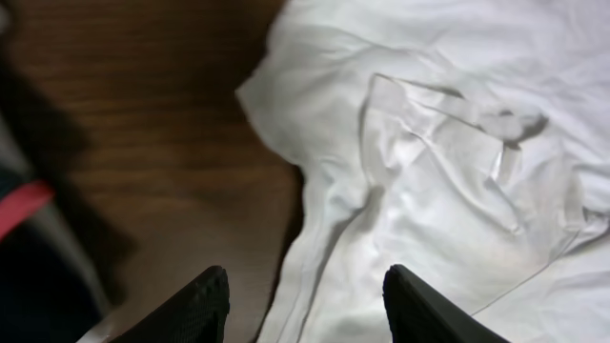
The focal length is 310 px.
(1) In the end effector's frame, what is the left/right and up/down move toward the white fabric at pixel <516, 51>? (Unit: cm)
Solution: Shift 15.6 cm to the right and 5.2 cm up.
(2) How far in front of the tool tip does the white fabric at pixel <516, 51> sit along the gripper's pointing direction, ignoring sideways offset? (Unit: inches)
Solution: About 6.9 in.
